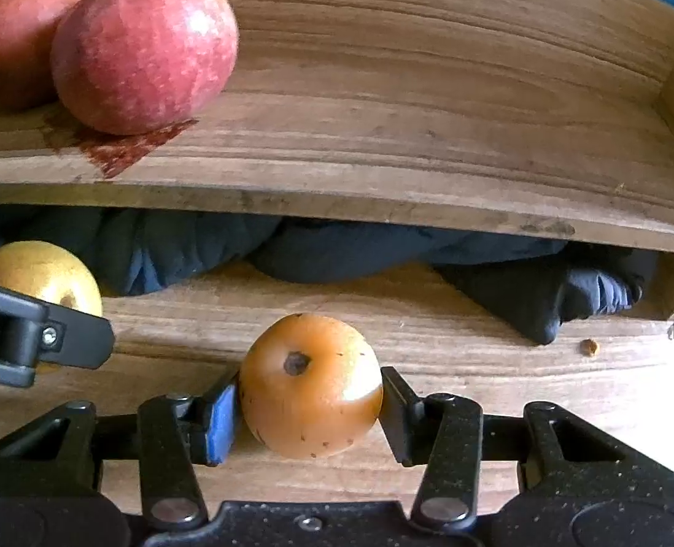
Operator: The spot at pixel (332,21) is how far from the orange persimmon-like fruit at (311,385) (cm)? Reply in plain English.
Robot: Close to 15.9 centimeters.
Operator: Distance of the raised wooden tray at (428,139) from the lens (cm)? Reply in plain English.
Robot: About 16.0 centimeters from the camera.
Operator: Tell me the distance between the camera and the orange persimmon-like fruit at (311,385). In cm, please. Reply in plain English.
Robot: It's roughly 11.5 centimeters from the lens.
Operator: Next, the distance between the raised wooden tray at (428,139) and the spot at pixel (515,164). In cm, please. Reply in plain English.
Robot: Close to 3.4 centimeters.
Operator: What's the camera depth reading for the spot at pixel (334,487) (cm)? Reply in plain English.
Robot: 14.5 centimeters, roughly.
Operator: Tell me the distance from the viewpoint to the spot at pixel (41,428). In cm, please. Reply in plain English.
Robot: Close to 7.2 centimeters.
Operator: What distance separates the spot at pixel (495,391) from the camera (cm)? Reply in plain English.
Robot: Maybe 17.2 centimeters.
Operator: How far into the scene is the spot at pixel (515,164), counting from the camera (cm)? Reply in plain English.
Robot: Depth: 15.7 centimeters.
